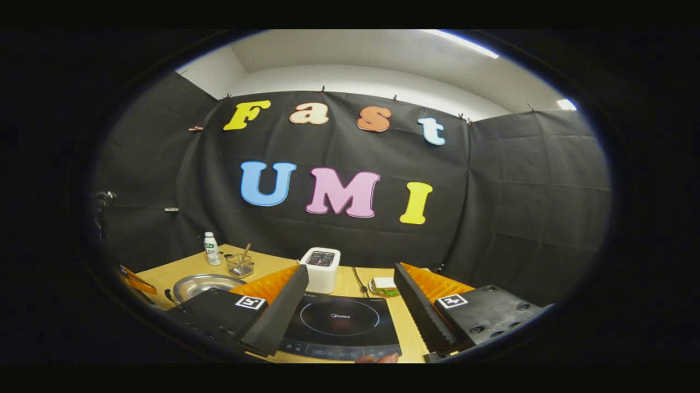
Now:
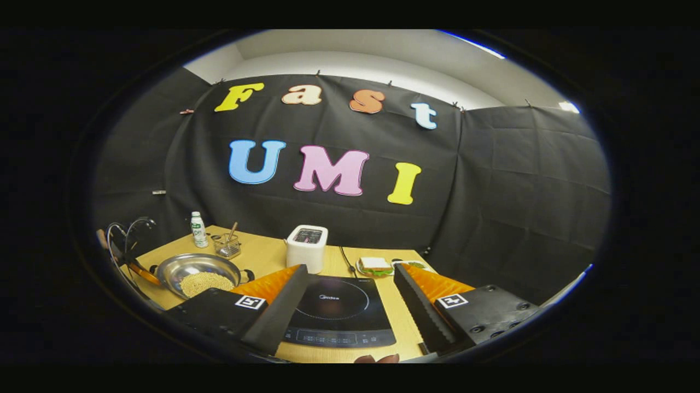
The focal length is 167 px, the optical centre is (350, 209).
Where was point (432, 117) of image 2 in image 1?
[440, 132]
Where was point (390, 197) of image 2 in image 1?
[403, 218]
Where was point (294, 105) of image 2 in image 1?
[302, 125]
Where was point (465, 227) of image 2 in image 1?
[477, 242]
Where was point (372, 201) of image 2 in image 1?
[384, 222]
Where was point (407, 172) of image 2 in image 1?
[418, 191]
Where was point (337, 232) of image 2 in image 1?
[350, 254]
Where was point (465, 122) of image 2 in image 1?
[472, 135]
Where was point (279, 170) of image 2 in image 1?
[291, 192]
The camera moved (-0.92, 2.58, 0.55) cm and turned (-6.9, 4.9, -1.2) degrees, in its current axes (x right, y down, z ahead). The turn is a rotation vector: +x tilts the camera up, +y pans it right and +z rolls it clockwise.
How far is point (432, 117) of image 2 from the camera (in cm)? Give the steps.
In image 1: (440, 132)
Lens distortion: too large to triangulate
Depth ≈ 78.8 cm
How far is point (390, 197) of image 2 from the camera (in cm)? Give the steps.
In image 1: (403, 218)
Lens distortion: small
Without the rotation = (403, 218) rotated by (6.9, -4.9, 1.2) degrees = (388, 199)
Shift in x = 388 − 390 = -2 px, too small to triangulate
Depth ≈ 88.9 cm
